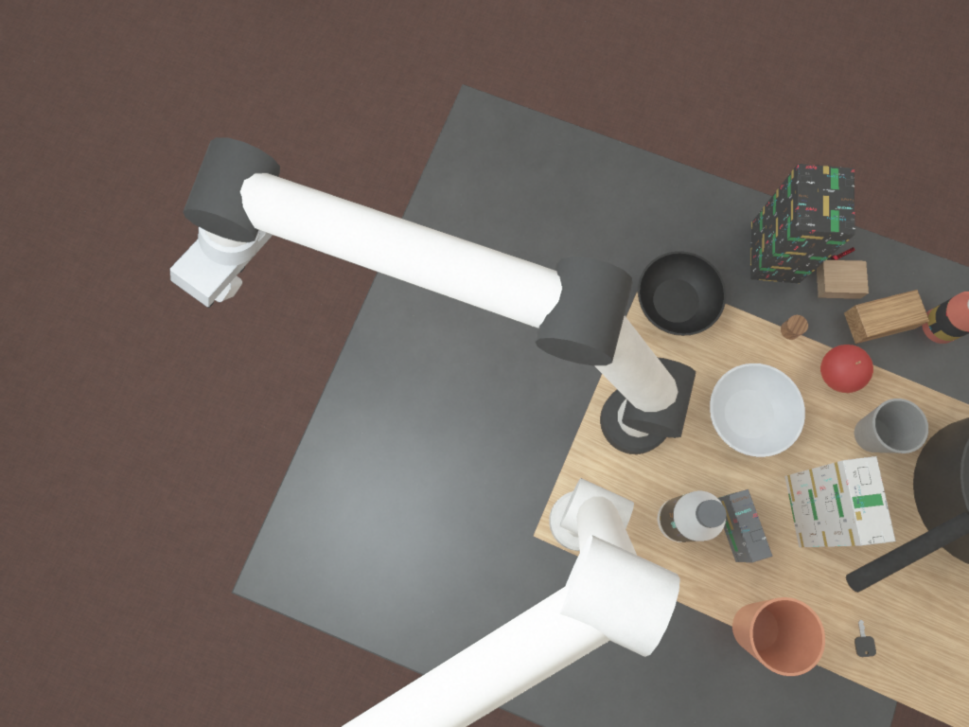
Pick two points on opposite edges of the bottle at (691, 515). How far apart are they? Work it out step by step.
Real span ≈ 5.4 cm
Opposite edges: (691, 492), (691, 540)
Apparent span = 540 - 492 = 48 px
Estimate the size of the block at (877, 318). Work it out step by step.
Real span ≈ 9.4 cm
Opposite edges: (849, 326), (923, 306)
Apparent span = sqrt((923 - 849)^2 + (326 - 306)^2) = 77 px
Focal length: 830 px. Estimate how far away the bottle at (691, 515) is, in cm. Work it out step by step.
Distance from the camera = focal length * real span / apparent span = 830 * 5.4 / 48 = 93.4 cm
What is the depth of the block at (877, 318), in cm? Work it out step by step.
Distance from the camera = focal length * real span / apparent span = 830 * 9.4 / 77 = 101.3 cm
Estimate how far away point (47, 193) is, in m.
1.997
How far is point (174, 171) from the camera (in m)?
2.009
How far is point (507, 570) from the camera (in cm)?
104.5
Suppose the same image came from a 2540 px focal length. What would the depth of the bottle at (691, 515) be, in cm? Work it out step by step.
Distance from the camera = focal length * real span / apparent span = 2540 * 5.4 / 48 = 285.8 cm
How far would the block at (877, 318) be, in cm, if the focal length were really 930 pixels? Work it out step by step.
Distance from the camera = focal length * real span / apparent span = 930 * 9.4 / 77 = 113.5 cm
